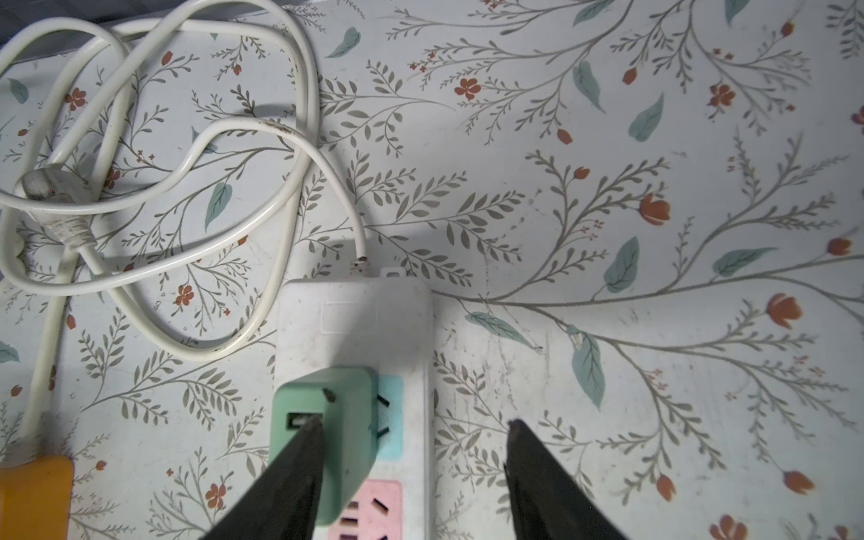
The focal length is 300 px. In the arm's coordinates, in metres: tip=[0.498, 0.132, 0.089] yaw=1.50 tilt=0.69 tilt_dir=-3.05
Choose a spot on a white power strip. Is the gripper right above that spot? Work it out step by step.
White power strip: pixel (356, 317)
Where the gripper would land: (426, 402)
Error right in the image ≈ -0.035 m
Error up in the image ≈ 0.037 m
Image right, in the arm's axes = (cos(yaw), sin(yaw)) = (cos(1.50), sin(1.50)) = (0.071, 0.997)
Image up, in the arm's axes = (-sin(yaw), cos(yaw)) = (-0.997, 0.071)
Move = error right × image right + error up × image up = -0.035 × (0.071, 0.997) + 0.037 × (-0.997, 0.071) = (-0.039, -0.032) m
New position = tip + move = (0.498, 0.132) + (-0.039, -0.032) = (0.459, 0.100) m
Length of the move = √((-0.039)² + (-0.032)²) = 0.050 m
Lined up (within 0.02 m)? 0.050 ≥ 0.02, so no
